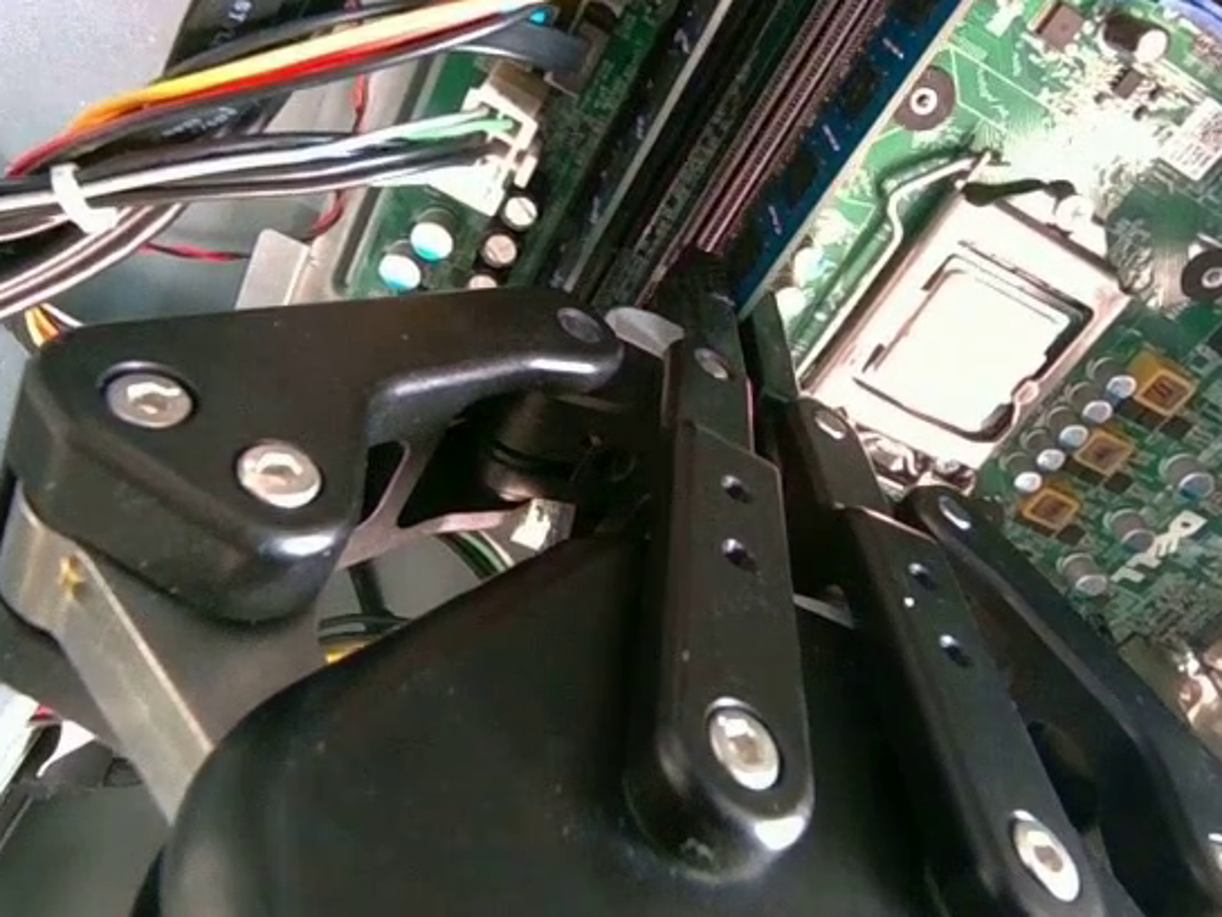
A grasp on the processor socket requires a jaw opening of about 54 millimeters.
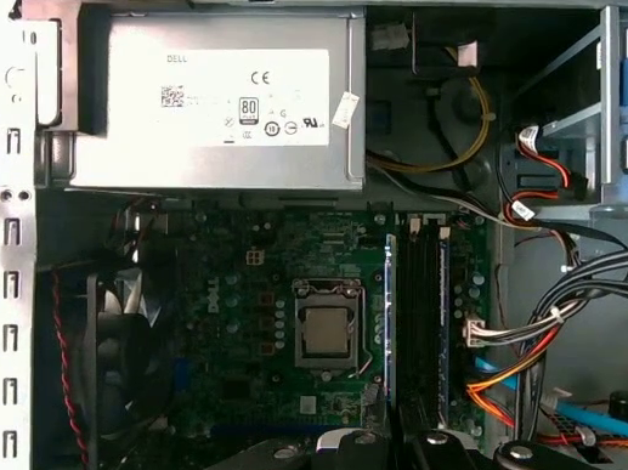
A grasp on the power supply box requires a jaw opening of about 78 millimeters.
